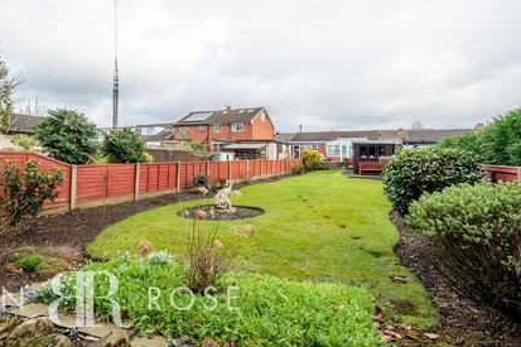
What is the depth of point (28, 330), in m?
2.660
